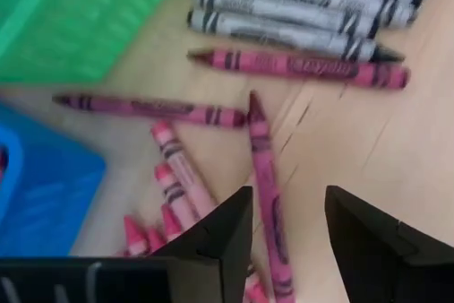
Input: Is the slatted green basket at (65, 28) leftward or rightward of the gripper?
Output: Left, judging by the image.
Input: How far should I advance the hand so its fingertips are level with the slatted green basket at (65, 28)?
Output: Roughly 0.6 centimeters.
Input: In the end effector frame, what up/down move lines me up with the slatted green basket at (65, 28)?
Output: 5.9 centimeters up relative to the gripper axis.
